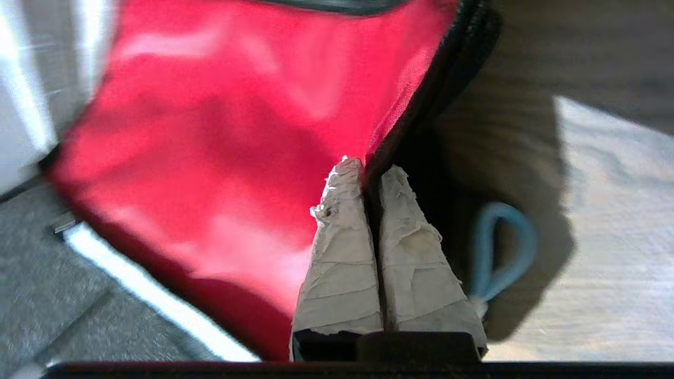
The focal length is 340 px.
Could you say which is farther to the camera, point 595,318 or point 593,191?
point 595,318

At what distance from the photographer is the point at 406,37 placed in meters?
0.17

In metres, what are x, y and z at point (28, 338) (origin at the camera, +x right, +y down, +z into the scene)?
(-0.554, 0.260, 0.608)

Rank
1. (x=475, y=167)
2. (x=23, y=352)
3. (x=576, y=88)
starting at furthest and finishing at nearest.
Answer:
(x=23, y=352) → (x=475, y=167) → (x=576, y=88)

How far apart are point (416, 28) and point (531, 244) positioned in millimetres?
151

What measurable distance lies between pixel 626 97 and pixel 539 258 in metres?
0.11

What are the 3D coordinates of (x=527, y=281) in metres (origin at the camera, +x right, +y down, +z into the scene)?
(0.135, 0.062, 0.238)

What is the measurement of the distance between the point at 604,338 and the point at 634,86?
184 millimetres

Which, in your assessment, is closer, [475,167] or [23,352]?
[475,167]

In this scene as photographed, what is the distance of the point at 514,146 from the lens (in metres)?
0.19

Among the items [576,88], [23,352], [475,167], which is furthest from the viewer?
[23,352]

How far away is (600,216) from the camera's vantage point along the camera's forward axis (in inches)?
7.24

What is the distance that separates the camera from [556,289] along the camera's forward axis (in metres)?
0.23

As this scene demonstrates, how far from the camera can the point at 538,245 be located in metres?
0.21

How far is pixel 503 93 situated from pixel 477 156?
3.9 centimetres

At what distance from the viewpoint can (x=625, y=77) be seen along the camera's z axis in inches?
5.66

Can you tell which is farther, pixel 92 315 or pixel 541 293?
pixel 92 315

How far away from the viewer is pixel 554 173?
0.18 metres

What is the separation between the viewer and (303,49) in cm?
18.7

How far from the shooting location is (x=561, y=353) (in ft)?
0.89

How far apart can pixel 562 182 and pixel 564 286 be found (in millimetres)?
85

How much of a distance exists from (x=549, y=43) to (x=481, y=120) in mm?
48

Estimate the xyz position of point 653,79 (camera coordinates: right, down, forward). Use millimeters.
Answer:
(132, -48, 139)
